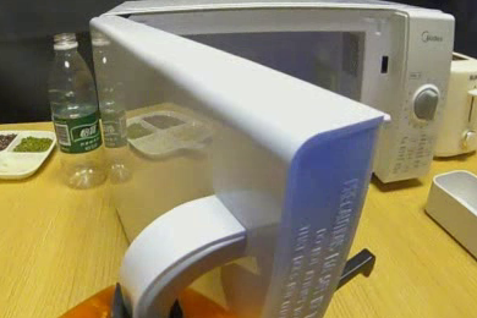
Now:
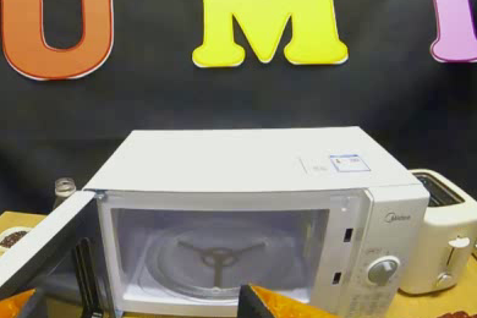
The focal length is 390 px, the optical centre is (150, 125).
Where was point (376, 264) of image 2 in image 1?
[420, 93]
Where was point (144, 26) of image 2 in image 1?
out of view
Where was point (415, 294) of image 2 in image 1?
[444, 156]
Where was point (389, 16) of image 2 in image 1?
out of view
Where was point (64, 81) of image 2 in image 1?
out of view
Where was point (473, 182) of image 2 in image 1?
hidden
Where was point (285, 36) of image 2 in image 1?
out of view
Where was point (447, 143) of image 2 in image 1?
hidden
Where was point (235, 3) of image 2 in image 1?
out of view
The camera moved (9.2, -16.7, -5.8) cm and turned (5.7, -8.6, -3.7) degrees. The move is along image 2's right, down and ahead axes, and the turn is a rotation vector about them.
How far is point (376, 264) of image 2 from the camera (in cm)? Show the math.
Same point in image 1: (420, 93)
Lens distortion: too large to triangulate
Depth ≈ 37.2 cm
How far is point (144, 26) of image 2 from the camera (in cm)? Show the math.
Same point in image 1: out of view, so can't triangulate
Depth ≈ 80.5 cm
